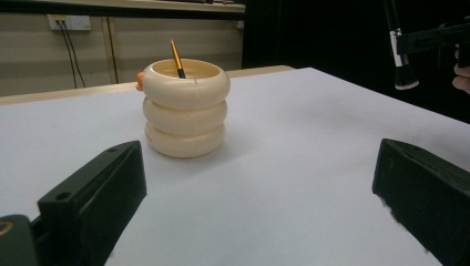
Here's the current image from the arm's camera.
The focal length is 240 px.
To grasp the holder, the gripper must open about 3.8 in.
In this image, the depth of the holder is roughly 10.0 in.
